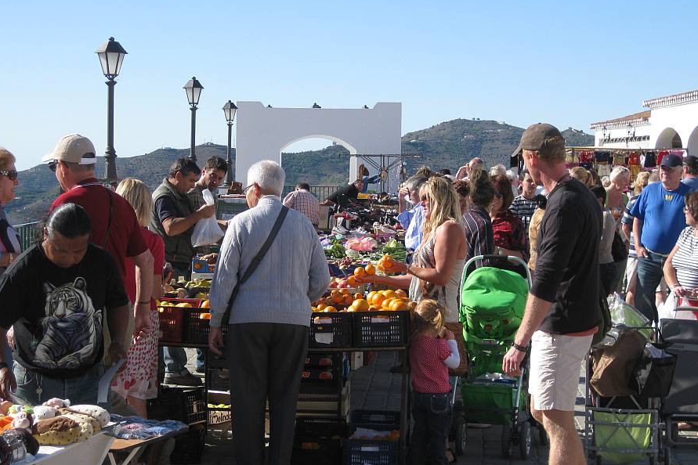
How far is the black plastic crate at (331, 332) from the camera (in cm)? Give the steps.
Opposite edges: (309, 330), (352, 330)
Actual span ≈ 28.0 cm
Span in the image = 352 - 309 = 43 px
Focal length ≈ 920 px
Distance = focal length × actual span / span in the image = 920 × 28.0 / 43 = 599.1 cm
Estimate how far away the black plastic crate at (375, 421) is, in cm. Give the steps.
Opposite edges: (350, 419), (400, 421)
Actual span ≈ 33.8 cm
Span in the image = √((400 - 350)² + (421 - 419)²) = 50 px
Distance = focal length × actual span / span in the image = 920 × 33.8 / 50 = 621.9 cm
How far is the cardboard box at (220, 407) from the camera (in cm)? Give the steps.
Opposite edges: (218, 390), (219, 429)
Actual span ≈ 28.8 cm
Span in the image = √((219 - 218)² + (429 - 390)²) = 39 px
Distance = focal length × actual span / span in the image = 920 × 28.8 / 39 = 679.4 cm
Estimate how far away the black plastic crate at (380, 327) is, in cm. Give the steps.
Opposite edges: (352, 330), (409, 329)
Actual span ≈ 37.0 cm
Span in the image = √((409 - 352)² + (330 - 329)²) = 57 px
Distance = focal length × actual span / span in the image = 920 × 37.0 / 57 = 597.2 cm
